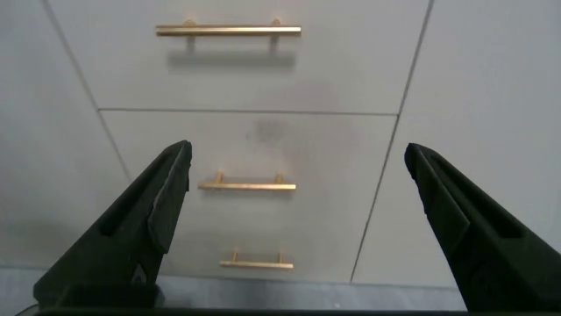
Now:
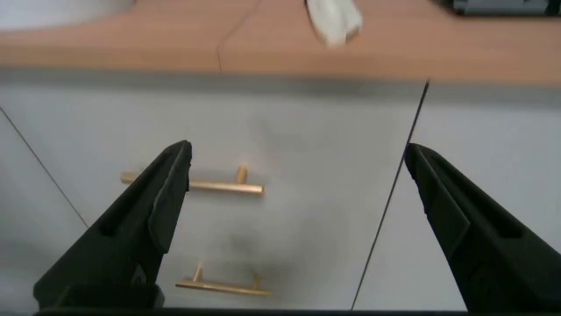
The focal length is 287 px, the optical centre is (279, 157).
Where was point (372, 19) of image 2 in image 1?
out of view
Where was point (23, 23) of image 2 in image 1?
out of view
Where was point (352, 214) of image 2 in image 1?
[375, 95]
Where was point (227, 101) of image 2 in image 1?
out of view
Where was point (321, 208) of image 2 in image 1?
[345, 89]
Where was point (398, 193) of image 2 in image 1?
[420, 63]
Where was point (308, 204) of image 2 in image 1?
[334, 83]
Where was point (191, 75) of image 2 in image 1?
out of view
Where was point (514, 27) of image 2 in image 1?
out of view
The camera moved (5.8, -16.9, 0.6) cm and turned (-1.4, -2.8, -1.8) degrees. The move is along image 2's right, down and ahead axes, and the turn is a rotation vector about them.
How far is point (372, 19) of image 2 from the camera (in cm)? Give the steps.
Match in image 1: out of view, so can't triangulate
Depth ≈ 25.1 cm
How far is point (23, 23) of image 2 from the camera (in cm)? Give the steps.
Match in image 1: out of view, so can't triangulate
Depth ≈ 25.5 cm
